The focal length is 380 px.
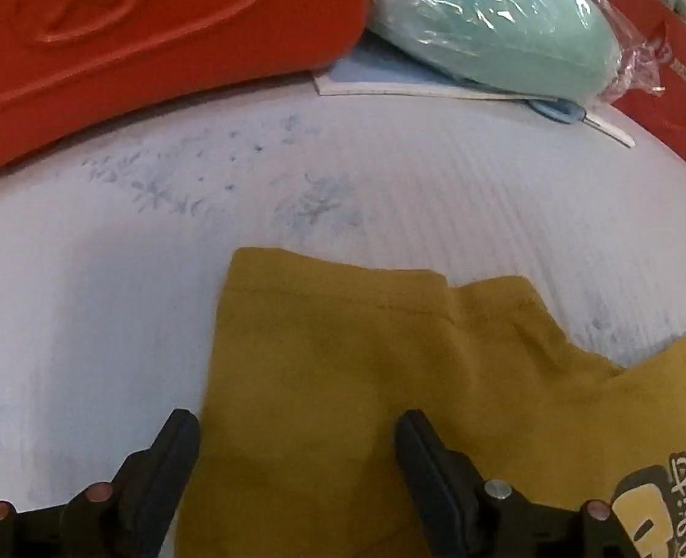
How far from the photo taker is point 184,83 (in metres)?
0.173

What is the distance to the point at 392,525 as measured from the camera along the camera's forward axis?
10.5 centimetres

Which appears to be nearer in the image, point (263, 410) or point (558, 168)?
point (263, 410)

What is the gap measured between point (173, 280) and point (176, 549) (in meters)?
0.106

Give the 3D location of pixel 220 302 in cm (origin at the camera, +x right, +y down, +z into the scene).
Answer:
(-4.7, 0.9, 14.1)

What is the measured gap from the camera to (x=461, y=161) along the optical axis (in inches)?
7.92

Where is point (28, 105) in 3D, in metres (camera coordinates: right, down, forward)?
(-0.155, -0.097, 0.129)

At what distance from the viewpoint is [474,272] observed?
0.547 ft

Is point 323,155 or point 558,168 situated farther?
point 558,168

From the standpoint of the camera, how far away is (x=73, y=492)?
0.329ft

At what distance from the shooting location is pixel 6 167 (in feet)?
0.556

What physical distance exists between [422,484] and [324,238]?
108mm

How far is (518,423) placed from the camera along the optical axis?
124mm

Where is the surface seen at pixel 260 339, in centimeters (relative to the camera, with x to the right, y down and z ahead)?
(-3.0, 2.2, 13.5)

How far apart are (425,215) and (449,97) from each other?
114 millimetres

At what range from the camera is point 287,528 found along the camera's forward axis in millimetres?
102

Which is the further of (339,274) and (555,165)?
(555,165)

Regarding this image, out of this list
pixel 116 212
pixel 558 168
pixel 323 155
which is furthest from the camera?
pixel 558 168

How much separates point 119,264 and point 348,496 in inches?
5.29

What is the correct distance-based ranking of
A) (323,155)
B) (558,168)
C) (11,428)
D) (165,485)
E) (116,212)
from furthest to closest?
(558,168), (323,155), (116,212), (11,428), (165,485)

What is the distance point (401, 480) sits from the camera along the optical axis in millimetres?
113

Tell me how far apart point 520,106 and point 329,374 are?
0.247 metres

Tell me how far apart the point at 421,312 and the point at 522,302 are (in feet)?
0.158
